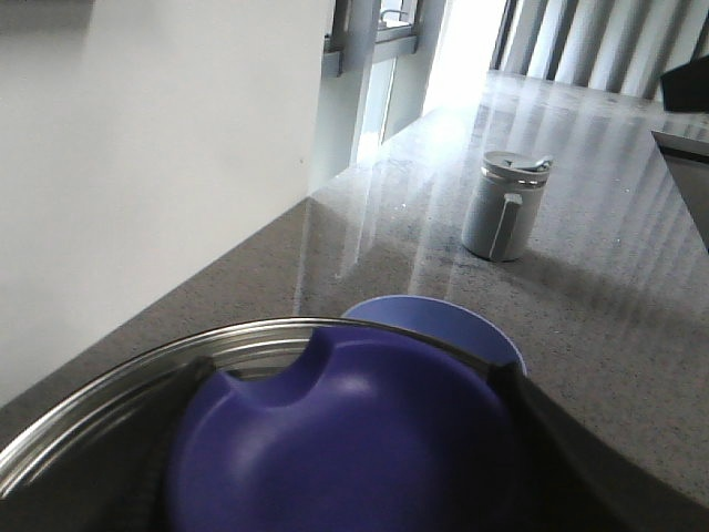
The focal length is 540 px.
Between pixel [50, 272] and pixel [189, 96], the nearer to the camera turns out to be pixel [50, 272].
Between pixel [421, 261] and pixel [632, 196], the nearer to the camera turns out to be pixel [421, 261].
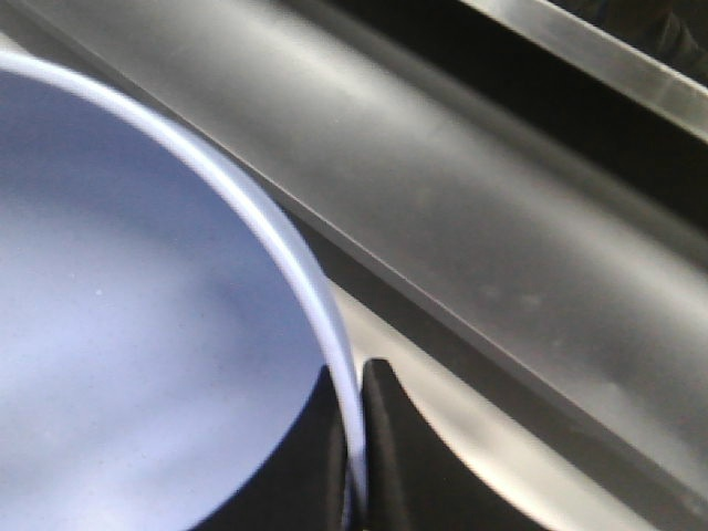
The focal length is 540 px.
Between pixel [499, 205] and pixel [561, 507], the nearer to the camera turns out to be pixel [499, 205].
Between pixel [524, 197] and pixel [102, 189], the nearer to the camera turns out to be pixel [102, 189].
